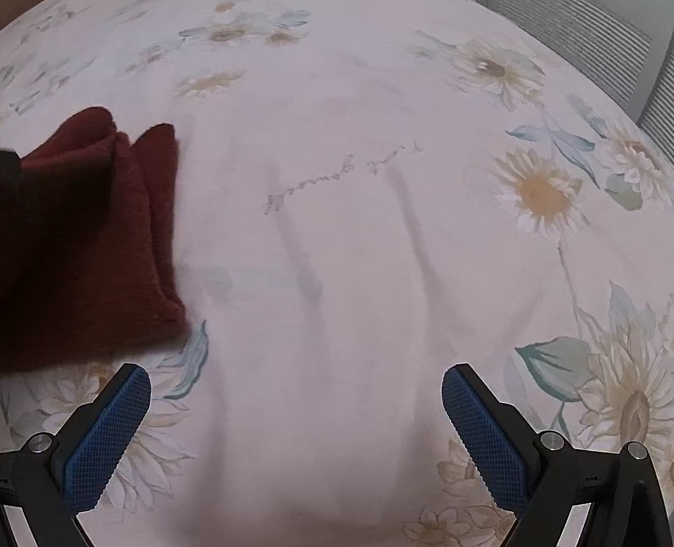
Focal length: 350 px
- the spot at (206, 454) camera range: 17 cm.
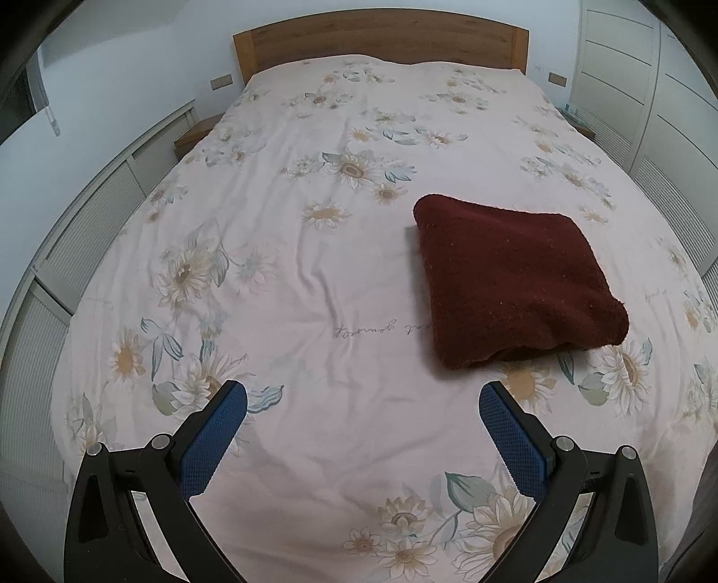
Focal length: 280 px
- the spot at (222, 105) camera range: 141 cm.
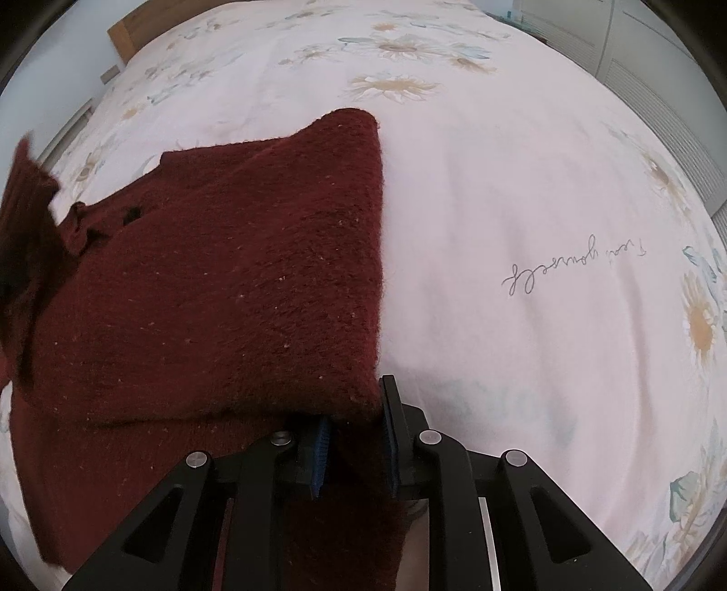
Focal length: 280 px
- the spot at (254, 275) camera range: 11 cm.
